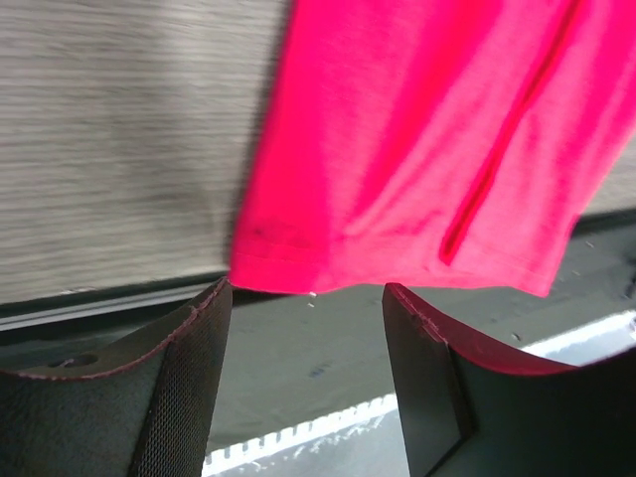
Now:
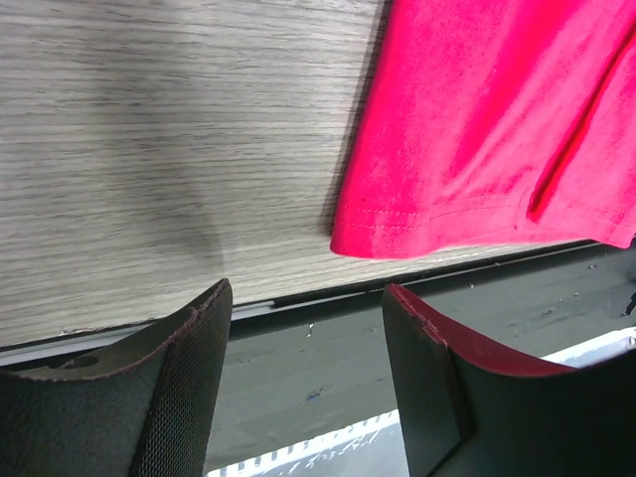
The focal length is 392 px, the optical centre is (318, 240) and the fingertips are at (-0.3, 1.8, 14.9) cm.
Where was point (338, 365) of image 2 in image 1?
[341, 339]
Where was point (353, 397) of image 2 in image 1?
[357, 375]
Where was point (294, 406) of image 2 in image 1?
[298, 382]
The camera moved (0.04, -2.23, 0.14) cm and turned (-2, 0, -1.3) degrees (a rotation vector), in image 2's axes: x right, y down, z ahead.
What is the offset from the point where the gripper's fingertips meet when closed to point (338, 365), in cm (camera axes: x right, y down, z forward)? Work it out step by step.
Same point in image 1: (341, 339)
Lens distortion: small
Corrected for the turn = (341, 339) rotated by (2, 0, 1.3) degrees = (339, 325)
Shift in y = 325 - 365 = -40 px
Pixels from centre = 325 - 240 = 85 px
Depth = (focal length * move down - pixels from centre * move ahead) / shift = (392 * (-2.23) - 85 * 0.14) / (-40) = (-874.16 - 11.9) / (-40) = -886.06 / (-40) = 22.2 cm
Right of the camera = (x - centre x) * depth / focal length = (338 - 318) * 22.2 / 392 = 1.1 cm
Down from the camera = (y - centre y) * depth / focal length = (365 - 240) * 22.2 / 392 = 7.1 cm
Offset = (right, down, depth) - fingertips = (1.1, 7.1, 22.2) - (-0.3, 1.8, 14.9) = (1.4, 5.3, 7.3) cm
Is that point where the fingertips would close? no
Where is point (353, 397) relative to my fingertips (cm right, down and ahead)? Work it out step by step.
Same point in image 1: (357, 375)
Lens distortion: small
Corrected for the turn = (357, 375) rotated by (2, 0, 1.3) degrees = (354, 361)
Shift in y = 361 - 397 = -36 px
Pixels from centre = 361 - 240 = 121 px
Depth = (focal length * move down - pixels from centre * move ahead) / shift = (392 * (-2.23) - 121 * 0.14) / (-36) = (-874.16 - 16.94) / (-36) = -891.1 / (-36) = 24.8 cm
Right of the camera = (x - centre x) * depth / focal length = (353 - 318) * 24.8 / 392 = 2.2 cm
Down from the camera = (y - centre y) * depth / focal length = (397 - 240) * 24.8 / 392 = 9.9 cm
Offset = (right, down, depth) - fingertips = (2.2, 9.9, 24.8) - (-0.3, 1.8, 14.9) = (2.5, 8.1, 9.9) cm
Is that point where the fingertips would close? no
